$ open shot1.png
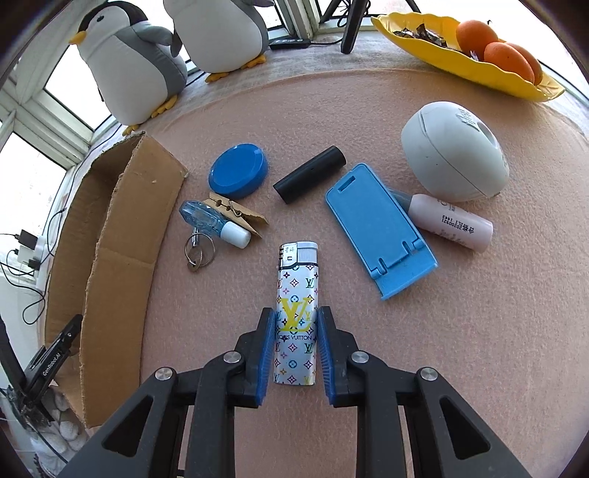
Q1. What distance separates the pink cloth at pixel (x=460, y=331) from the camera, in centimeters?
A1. 10.1 cm

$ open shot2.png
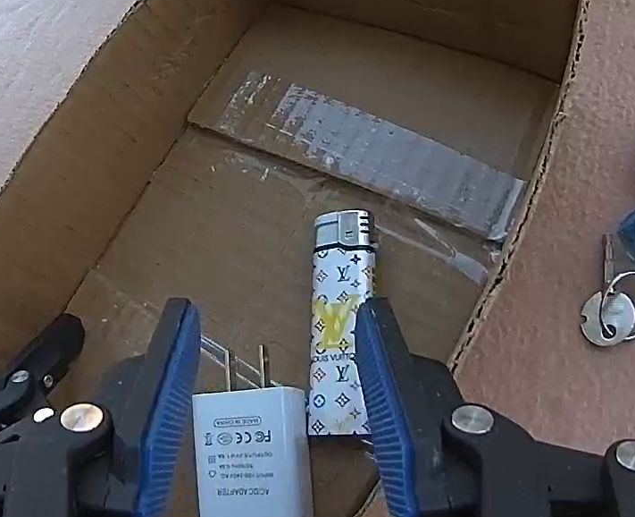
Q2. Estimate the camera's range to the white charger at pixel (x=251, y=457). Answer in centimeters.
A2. 16.6 cm

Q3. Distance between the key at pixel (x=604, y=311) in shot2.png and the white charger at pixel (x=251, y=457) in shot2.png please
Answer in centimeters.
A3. 13.0 cm

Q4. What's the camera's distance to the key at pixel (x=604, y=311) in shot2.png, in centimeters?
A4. 17.9 cm

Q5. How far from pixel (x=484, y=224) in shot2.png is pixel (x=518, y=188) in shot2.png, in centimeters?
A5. 1.9 cm

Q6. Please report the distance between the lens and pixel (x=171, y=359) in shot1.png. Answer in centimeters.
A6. 14.5 cm

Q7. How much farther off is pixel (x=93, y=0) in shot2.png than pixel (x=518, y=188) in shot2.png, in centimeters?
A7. 11.6 cm

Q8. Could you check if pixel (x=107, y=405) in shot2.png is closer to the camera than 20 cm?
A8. yes

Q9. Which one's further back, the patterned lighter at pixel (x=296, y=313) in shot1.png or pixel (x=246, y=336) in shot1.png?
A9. the patterned lighter at pixel (x=296, y=313) in shot1.png

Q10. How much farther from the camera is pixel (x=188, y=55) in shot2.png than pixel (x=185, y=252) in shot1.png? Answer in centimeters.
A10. 7.9 cm

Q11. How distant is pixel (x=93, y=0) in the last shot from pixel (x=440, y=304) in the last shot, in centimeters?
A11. 28.9 cm

